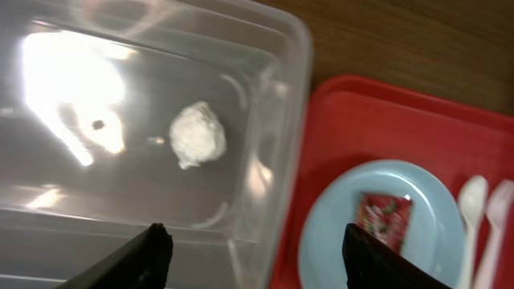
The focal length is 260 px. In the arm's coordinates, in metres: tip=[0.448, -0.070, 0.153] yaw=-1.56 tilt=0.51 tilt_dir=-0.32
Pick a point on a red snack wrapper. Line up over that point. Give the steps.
Red snack wrapper: pixel (384, 209)
Spot straight below the gripper: (227, 184)
Gap right in the picture ≈ 0.160 m
Gap up in the picture ≈ -0.029 m
Picture right, in the arm's axes = (cos(yaw), sin(yaw)) = (cos(-1.56), sin(-1.56)) = (0.011, -1.000)
Picture up, in the arm's axes = (-sin(yaw), cos(yaw)) = (1.000, 0.011)
Move = gap right · picture right + gap up · picture up = 0.160 · (0.011, -1.000) + (-0.029) · (1.000, 0.011) = (-0.027, -0.160) m
New position = tip + move = (0.448, -0.070) + (-0.027, -0.160) = (0.421, -0.230) m
Distance to move = √((-0.027)² + (-0.160)²) = 0.162 m
Lined up to begin with (within 0.02 m)? 0.162 ≥ 0.02, so no
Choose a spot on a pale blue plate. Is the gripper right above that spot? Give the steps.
Pale blue plate: pixel (395, 177)
Spot straight below the gripper: (227, 184)
Gap right in the picture ≈ 0.177 m
Gap up in the picture ≈ 0.004 m
Picture right, in the arm's axes = (cos(yaw), sin(yaw)) = (cos(-1.56), sin(-1.56)) = (0.011, -1.000)
Picture up, in the arm's axes = (-sin(yaw), cos(yaw)) = (1.000, 0.011)
Move = gap right · picture right + gap up · picture up = 0.177 · (0.011, -1.000) + 0.004 · (1.000, 0.011) = (0.006, -0.177) m
New position = tip + move = (0.448, -0.070) + (0.006, -0.177) = (0.454, -0.247) m
Distance to move = √(0.006² + (-0.177)²) = 0.177 m
Lined up (within 0.02 m)? 0.177 ≥ 0.02, so no
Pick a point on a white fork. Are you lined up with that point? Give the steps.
White fork: pixel (502, 197)
Spot straight below the gripper: (227, 184)
Gap right in the picture ≈ 0.317 m
Gap up in the picture ≈ -0.021 m
Picture right, in the arm's axes = (cos(yaw), sin(yaw)) = (cos(-1.56), sin(-1.56)) = (0.011, -1.000)
Picture up, in the arm's axes = (-sin(yaw), cos(yaw)) = (1.000, 0.011)
Move = gap right · picture right + gap up · picture up = 0.317 · (0.011, -1.000) + (-0.021) · (1.000, 0.011) = (-0.018, -0.317) m
New position = tip + move = (0.448, -0.070) + (-0.018, -0.317) = (0.430, -0.387) m
Distance to move = √((-0.018)² + (-0.317)²) = 0.318 m
Lined up (within 0.02 m)? 0.318 ≥ 0.02, so no
